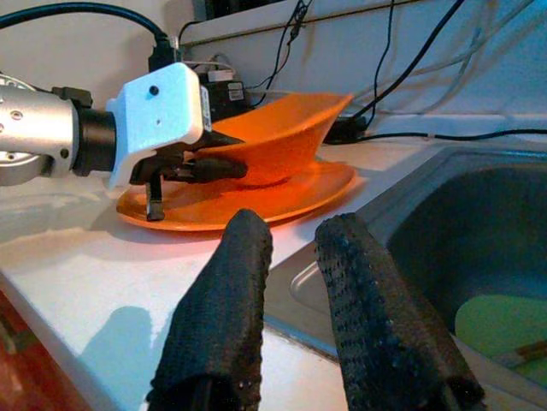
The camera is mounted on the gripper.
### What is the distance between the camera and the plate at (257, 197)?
332 mm

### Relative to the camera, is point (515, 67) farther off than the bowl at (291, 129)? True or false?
true

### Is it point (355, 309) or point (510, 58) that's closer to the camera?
point (355, 309)

